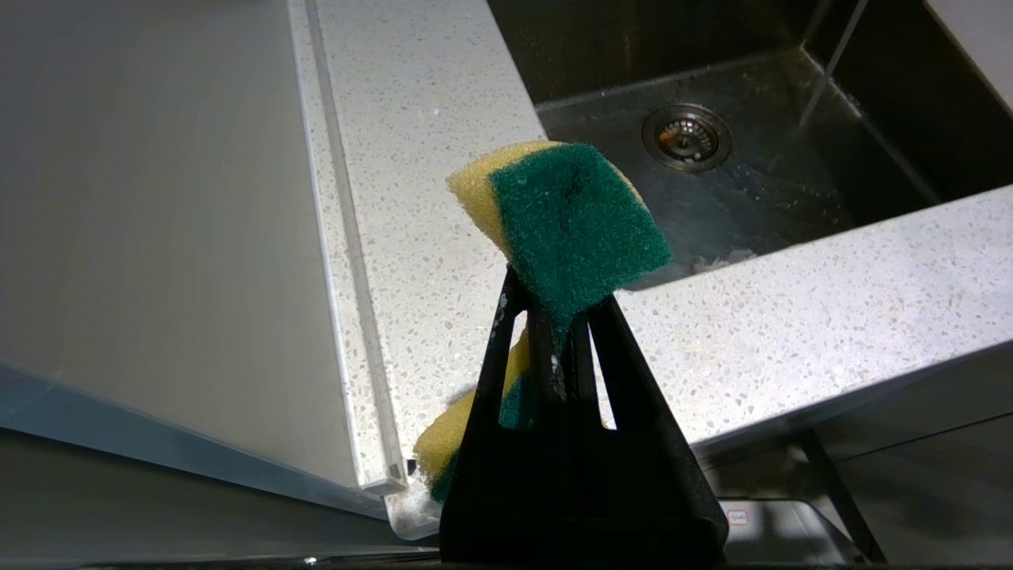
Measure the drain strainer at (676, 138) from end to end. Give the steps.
Actual span ≈ 11.5 cm
Endpoints: (643, 138), (730, 138)
Span in the image = 730 − 643 = 87 px
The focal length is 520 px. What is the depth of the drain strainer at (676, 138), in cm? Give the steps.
Depth = focal length × actual span ÷ span in the image = 520 × 11.5 ÷ 87 = 68.7 cm
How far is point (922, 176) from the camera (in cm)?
61.4
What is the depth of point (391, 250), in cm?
33.9
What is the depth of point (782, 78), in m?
0.71
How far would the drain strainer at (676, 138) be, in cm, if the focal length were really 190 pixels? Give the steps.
Depth = focal length × actual span ÷ span in the image = 190 × 11.5 ÷ 87 = 25.1 cm
